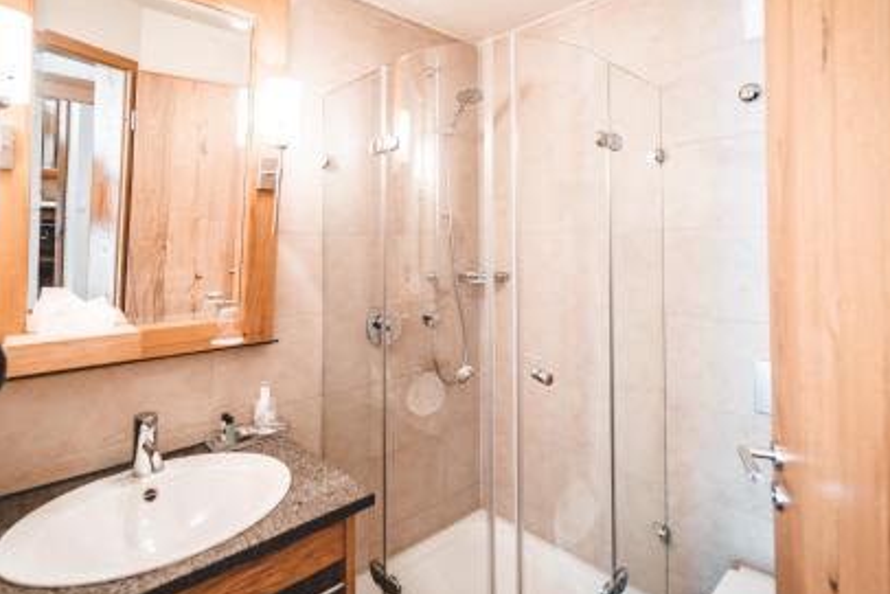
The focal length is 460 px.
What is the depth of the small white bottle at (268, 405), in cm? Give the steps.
Edge pixels: (262, 382), (280, 430)
True span ~ 16.7 cm
Span in pixels = sqrt((280 - 262)**2 + (430 - 382)**2) = 51 px
Depth = focal length * true span / span in pixels = 460 * 16.7 / 51 = 150.6 cm
